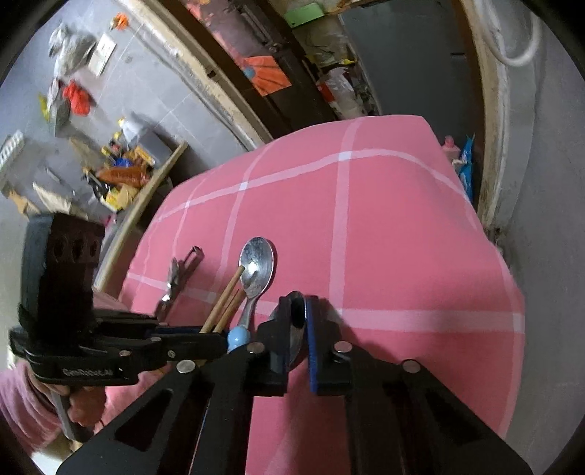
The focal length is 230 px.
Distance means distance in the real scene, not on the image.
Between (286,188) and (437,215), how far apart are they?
10.9cm

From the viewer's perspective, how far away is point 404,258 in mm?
99

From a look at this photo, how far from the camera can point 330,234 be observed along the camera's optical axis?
0.421 feet

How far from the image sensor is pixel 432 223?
9.7 cm

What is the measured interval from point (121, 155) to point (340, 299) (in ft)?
3.334

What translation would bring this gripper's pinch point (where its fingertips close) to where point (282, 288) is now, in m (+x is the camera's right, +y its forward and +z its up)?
(-0.008, 0.004, 0.011)

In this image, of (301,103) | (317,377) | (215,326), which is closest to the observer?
(317,377)

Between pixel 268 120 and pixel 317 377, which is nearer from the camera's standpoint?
pixel 317 377

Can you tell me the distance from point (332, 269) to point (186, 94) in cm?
67.2

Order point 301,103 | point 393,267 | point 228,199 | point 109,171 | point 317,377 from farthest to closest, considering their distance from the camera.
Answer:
point 301,103, point 109,171, point 228,199, point 393,267, point 317,377

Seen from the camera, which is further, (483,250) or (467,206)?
(467,206)

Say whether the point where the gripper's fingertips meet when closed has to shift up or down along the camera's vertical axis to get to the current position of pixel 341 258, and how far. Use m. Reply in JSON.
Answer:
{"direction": "up", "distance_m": 0.030}

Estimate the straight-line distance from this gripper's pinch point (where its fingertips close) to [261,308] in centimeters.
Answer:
2.2

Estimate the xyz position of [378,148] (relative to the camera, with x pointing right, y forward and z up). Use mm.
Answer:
(58, 135, 67)

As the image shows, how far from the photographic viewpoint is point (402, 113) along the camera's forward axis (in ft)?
2.364

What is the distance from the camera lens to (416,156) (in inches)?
4.98

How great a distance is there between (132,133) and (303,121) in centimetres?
104.8

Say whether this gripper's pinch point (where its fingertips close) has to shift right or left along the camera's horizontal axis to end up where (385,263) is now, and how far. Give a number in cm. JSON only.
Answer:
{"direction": "right", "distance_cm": 4.4}

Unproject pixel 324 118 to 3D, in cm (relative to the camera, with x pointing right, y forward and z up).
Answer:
(19.4, 123.7, 79.6)

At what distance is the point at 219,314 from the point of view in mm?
147

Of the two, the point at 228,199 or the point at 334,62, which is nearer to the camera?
the point at 228,199

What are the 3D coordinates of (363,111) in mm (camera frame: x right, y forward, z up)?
(465, 1245, 892)

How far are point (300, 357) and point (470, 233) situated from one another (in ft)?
0.356

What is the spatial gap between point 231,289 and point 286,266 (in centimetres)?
4.5

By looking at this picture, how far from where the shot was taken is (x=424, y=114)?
692 millimetres

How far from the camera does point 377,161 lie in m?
0.128

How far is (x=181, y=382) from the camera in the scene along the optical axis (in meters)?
0.056
